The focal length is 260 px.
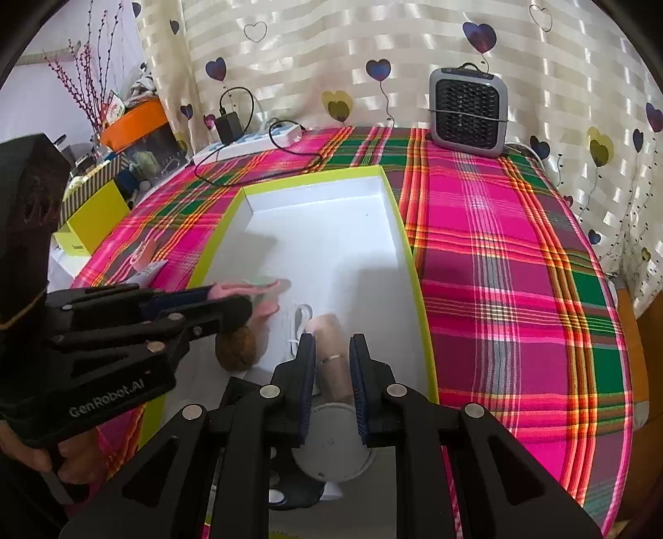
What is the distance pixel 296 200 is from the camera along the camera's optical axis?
0.261 m

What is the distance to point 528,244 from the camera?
176mm

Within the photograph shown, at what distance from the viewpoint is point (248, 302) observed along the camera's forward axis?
0.139 meters

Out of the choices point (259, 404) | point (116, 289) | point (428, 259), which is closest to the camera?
point (259, 404)

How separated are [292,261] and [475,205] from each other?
0.620 ft

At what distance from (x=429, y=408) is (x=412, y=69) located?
48.5 centimetres

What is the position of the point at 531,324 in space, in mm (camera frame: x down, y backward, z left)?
(31, -130, -136)

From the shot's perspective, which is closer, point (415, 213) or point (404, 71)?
point (415, 213)

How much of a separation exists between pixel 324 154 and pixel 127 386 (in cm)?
38.9

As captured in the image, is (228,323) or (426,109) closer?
(228,323)

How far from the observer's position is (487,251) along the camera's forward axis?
0.590 feet

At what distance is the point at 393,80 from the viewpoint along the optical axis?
34.4 cm

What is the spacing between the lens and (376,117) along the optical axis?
0.420 meters

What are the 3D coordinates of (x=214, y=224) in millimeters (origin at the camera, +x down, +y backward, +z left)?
(-64, -280, 137)

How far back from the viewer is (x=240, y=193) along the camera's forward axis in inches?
9.78

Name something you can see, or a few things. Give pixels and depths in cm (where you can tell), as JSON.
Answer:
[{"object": "beige tube", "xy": [329, 353]}, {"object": "brown ball", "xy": [237, 347], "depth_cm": 13.7}]

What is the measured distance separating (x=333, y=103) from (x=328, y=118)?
0.126 ft

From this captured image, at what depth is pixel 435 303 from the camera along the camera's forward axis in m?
0.159
